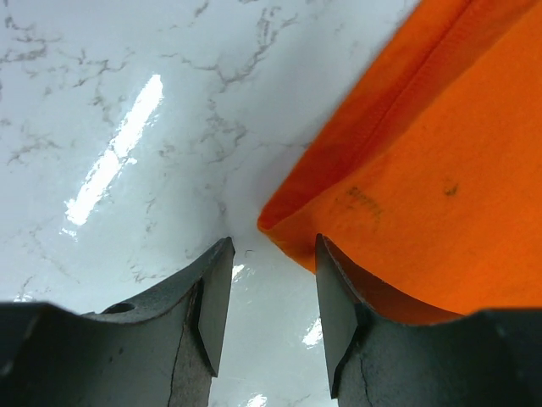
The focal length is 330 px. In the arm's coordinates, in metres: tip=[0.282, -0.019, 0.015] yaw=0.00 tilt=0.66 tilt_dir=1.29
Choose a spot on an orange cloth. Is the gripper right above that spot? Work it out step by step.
Orange cloth: pixel (420, 177)
Where the gripper would land: (270, 242)
Offset right in the image ≈ 0.074 m
Offset up in the image ≈ 0.027 m
Image right, in the arm's axes = (cos(yaw), sin(yaw)) = (cos(0.00), sin(0.00)) = (1.000, 0.000)
Image up, in the arm's axes = (-sin(yaw), cos(yaw)) = (0.000, 1.000)
Move = offset right * image right + offset up * image up = 0.074 * (1.000, 0.000) + 0.027 * (0.000, 1.000) = (0.074, 0.027) m
Goal = tip + move = (0.282, -0.019) + (0.074, 0.027) = (0.356, 0.008) m
Distance to move = sqrt(0.074^2 + 0.027^2) = 0.079 m
Lined up (within 0.02 m)? 0.079 >= 0.02, so no
